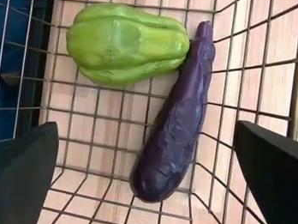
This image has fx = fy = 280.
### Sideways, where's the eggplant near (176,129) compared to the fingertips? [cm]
Right by 3.6 cm.

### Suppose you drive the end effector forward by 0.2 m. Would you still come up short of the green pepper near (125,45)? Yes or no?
No.

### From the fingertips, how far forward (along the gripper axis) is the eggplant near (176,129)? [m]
Approx. 0.105 m.

